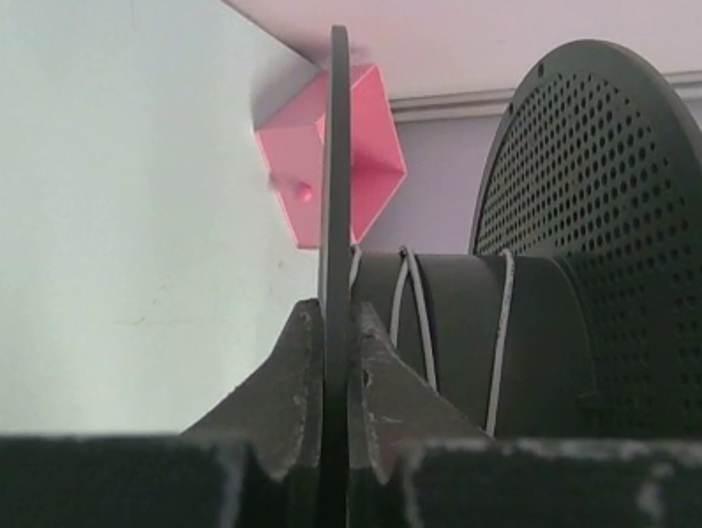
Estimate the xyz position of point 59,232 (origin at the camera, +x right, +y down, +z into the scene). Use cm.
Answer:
(-21.4, -2.3, 50.1)

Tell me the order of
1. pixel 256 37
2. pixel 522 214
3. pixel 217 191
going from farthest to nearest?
1. pixel 256 37
2. pixel 217 191
3. pixel 522 214

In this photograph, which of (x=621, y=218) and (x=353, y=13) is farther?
(x=353, y=13)

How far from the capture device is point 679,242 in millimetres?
131

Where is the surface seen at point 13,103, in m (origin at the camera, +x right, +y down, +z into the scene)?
(-0.232, -0.110, 0.465)

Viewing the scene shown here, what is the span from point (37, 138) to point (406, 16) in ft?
1.282

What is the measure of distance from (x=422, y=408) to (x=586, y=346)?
0.306 ft

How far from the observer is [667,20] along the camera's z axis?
66.6cm

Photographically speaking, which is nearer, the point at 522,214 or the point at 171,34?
the point at 522,214

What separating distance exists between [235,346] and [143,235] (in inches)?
6.57

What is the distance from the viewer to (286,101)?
758 millimetres

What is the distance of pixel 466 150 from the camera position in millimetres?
934

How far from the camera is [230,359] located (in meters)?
0.683

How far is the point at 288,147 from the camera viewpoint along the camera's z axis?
70.6 cm

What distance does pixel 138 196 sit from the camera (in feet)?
1.867

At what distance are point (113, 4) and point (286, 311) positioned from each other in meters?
0.365

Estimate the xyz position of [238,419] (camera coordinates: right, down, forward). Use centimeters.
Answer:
(-1.4, 1.9, 8.6)

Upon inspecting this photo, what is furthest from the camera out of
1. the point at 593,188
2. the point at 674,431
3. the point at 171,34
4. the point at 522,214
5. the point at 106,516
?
the point at 171,34

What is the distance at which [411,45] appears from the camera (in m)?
0.772

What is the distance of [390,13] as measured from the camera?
697 millimetres

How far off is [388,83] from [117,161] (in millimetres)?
455

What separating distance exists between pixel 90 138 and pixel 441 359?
439 mm

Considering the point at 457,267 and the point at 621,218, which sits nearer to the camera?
the point at 621,218
